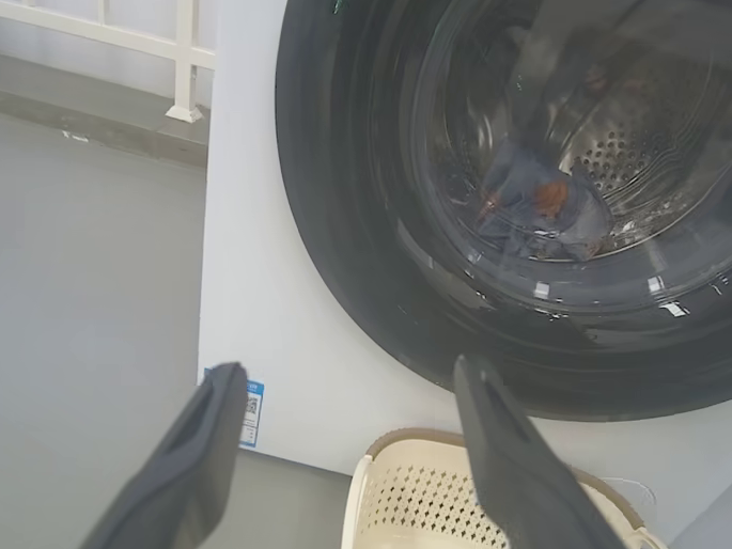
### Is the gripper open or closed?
It is open.

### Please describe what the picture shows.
The picture shows a white front-loading washing machine with a dark round door and some fabric inside, a cream-coloured perforated basket below it, a pale railing in the background, and two dark gripper fingers in the foreground.

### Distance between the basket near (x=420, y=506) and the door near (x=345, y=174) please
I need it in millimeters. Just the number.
394

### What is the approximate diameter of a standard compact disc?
About 12 centimetres.

